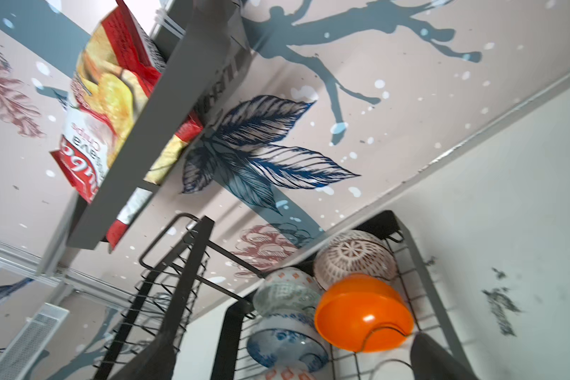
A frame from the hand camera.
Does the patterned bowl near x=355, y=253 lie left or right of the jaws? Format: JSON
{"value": "right"}
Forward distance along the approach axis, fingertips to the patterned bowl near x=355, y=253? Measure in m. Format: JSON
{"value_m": 0.194}
